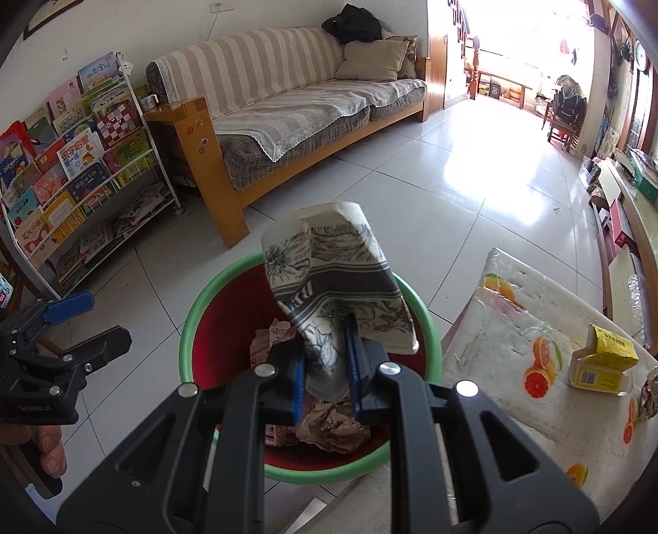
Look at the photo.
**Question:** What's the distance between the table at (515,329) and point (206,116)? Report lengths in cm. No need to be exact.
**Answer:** 89 centimetres

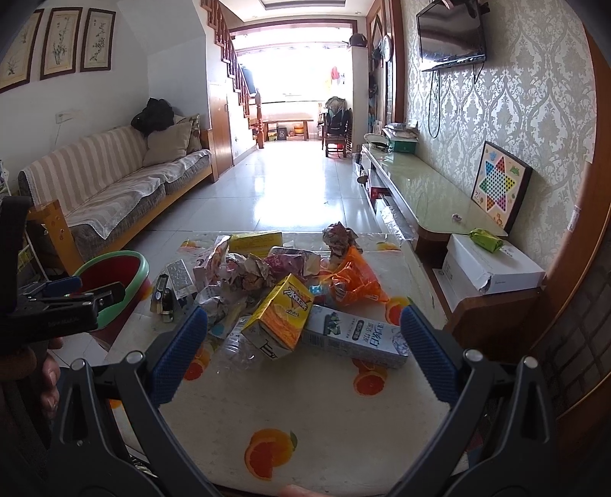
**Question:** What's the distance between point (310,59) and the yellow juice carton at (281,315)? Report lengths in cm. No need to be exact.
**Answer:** 443 centimetres

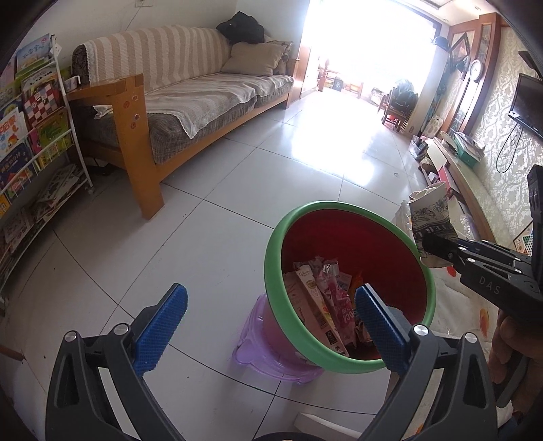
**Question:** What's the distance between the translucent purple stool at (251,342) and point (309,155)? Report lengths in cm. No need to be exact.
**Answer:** 124 centimetres

